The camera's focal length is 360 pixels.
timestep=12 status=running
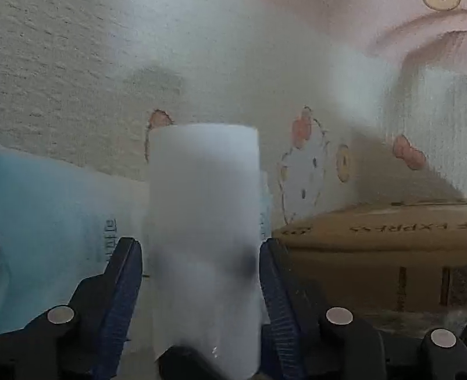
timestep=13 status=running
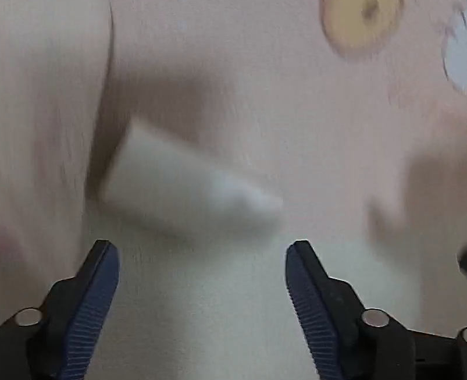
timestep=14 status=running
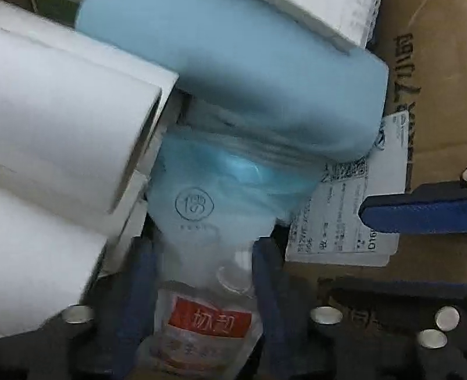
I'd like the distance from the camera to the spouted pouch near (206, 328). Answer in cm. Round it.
19 centimeters
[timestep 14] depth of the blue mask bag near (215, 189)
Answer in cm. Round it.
19 centimeters
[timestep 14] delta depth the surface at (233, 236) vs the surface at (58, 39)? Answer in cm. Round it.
7 centimeters
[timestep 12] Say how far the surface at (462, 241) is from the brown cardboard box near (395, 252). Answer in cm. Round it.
5 centimeters
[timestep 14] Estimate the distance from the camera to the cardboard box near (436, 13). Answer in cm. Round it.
17 centimeters
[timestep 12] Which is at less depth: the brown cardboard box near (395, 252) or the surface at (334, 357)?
The surface at (334, 357)
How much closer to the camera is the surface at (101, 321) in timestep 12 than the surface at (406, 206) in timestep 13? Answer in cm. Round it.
28 centimeters
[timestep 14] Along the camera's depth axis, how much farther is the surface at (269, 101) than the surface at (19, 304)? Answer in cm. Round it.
7 centimeters
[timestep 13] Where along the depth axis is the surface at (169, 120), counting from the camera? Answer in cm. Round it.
20 centimeters
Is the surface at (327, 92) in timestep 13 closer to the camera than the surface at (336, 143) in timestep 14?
No
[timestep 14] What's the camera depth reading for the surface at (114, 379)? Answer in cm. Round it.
6 centimeters
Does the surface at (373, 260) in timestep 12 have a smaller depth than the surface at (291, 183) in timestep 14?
No
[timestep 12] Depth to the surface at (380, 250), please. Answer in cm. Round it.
26 centimeters
